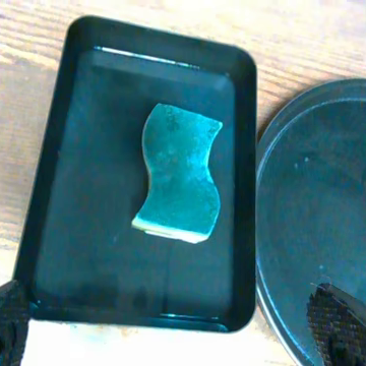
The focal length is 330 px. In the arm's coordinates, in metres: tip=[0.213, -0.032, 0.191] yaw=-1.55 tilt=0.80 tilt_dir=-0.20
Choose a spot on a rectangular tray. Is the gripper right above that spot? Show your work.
Rectangular tray: pixel (46, 183)
Going straight down, the gripper lands at: (117, 294)
Error right in the image ≈ -0.066 m
Error up in the image ≈ 0.089 m
Image right, in the arm's axes = (cos(yaw), sin(yaw)) = (cos(-1.55), sin(-1.55)) = (0.021, -1.000)
Image up, in the arm's axes = (-sin(yaw), cos(yaw)) = (1.000, 0.021)
Move = error right * image right + error up * image up = -0.066 * (0.021, -1.000) + 0.089 * (1.000, 0.021) = (0.088, 0.068) m
Goal = tip + move = (0.213, -0.032) + (0.088, 0.068) = (0.301, 0.036) m
Length of the move = sqrt(0.088^2 + 0.068^2) = 0.111 m
Lined up (within 0.02 m)? 0.111 >= 0.02, so no
